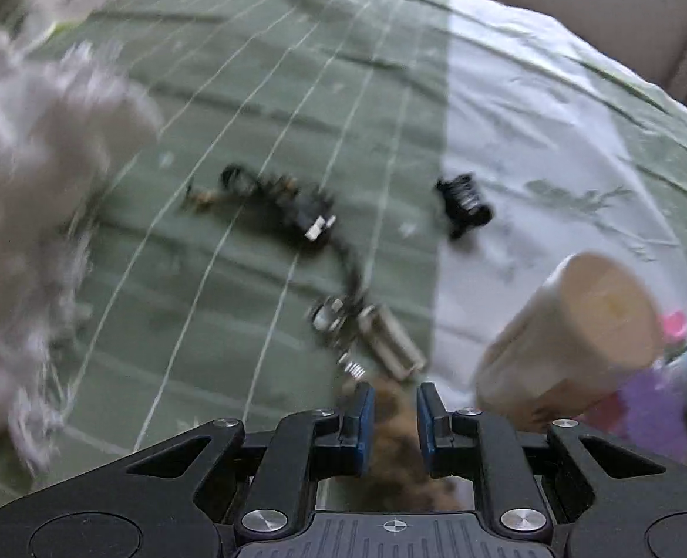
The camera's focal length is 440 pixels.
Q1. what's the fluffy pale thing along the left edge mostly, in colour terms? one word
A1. white

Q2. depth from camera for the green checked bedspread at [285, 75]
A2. 0.435 metres

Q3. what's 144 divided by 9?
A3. it's 16

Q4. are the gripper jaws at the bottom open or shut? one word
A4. open

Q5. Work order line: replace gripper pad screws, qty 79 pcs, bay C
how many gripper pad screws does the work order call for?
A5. 79 pcs

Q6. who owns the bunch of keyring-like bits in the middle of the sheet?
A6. Can't tell who owns it from the photo.

